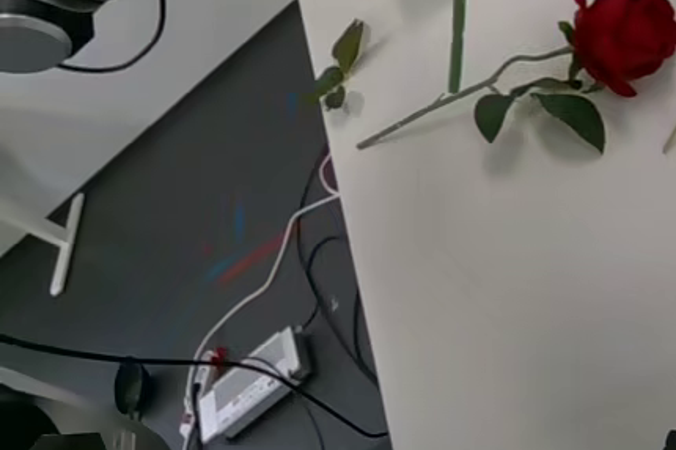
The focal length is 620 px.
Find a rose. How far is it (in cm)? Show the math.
Pixel: (628, 33)
Edges: (577, 58), (671, 6)
Apparent size = sqrt((671 - 577)^2 + (58 - 6)^2) = 107 px
Real size ≈ 7.5 cm
Depth = focal length * real size / apparent size = 620 * 7.5 / 107 = 43.5 cm
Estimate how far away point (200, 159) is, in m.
2.513
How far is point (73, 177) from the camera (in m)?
3.092
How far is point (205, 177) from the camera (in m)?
2.405
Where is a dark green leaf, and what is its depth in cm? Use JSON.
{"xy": [582, 117], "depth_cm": 45.1}
